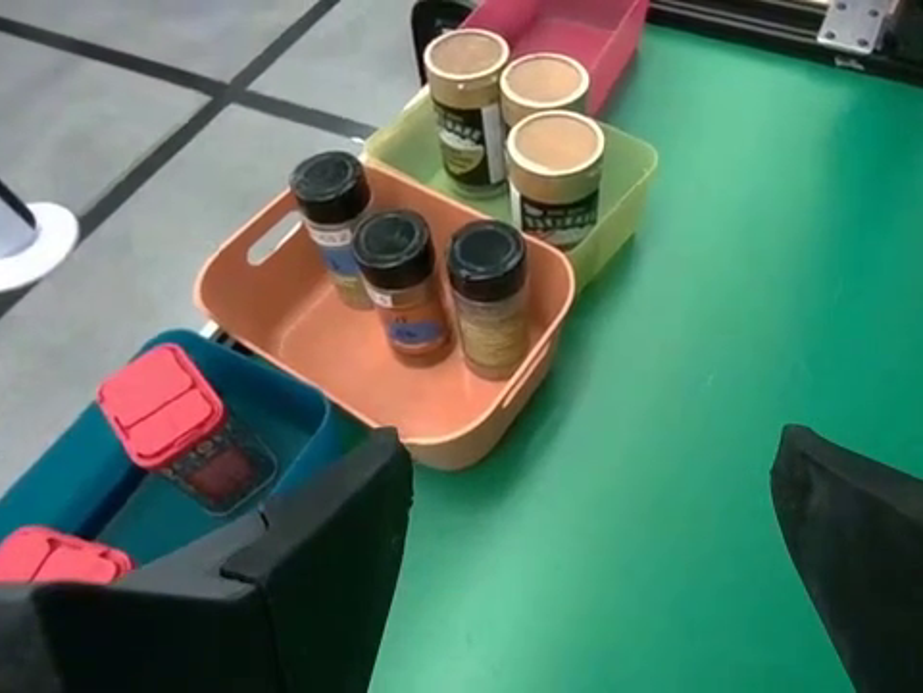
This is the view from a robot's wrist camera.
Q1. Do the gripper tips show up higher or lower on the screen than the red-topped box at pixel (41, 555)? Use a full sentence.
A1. In the photo, the gripper tips appear higher than the red-topped box at pixel (41, 555).

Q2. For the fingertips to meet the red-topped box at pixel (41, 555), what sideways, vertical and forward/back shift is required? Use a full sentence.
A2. For the tool tip to get to the red-topped box at pixel (41, 555), move it 235 mm left, 128 mm down and 135 mm forward.

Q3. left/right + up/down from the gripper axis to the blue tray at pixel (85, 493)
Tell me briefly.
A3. Move 264 mm left and 139 mm down.

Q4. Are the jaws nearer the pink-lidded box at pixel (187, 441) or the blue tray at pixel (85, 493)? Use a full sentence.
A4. Comparing the pink-lidded box at pixel (187, 441) with the blue tray at pixel (85, 493), the fingertips are nearer to the pink-lidded box.

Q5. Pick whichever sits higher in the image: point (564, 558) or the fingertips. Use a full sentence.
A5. In the image, the fingertips appear higher than point (564, 558).

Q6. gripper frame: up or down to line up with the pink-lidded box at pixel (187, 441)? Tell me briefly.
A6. It's down.

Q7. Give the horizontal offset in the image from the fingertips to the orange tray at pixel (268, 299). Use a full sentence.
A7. To line the gripper up with the orange tray at pixel (268, 299), it needs to move 190 mm left.

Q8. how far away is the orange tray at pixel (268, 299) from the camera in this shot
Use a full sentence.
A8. The photo places the orange tray at pixel (268, 299) at a depth of 420 mm.

